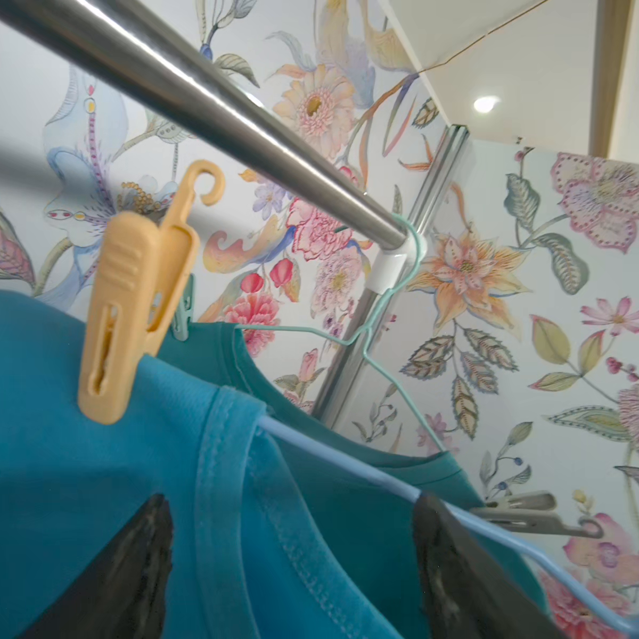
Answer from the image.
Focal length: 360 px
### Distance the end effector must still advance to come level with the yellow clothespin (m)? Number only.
0.024

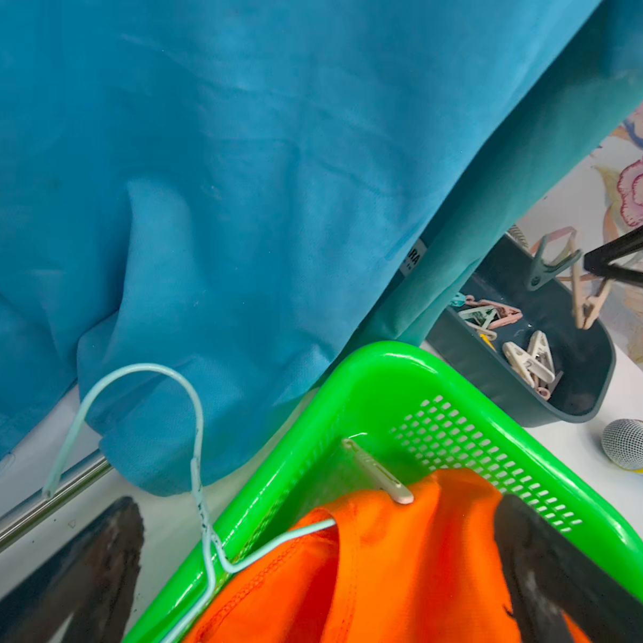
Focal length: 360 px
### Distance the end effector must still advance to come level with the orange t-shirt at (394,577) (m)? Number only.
0.068

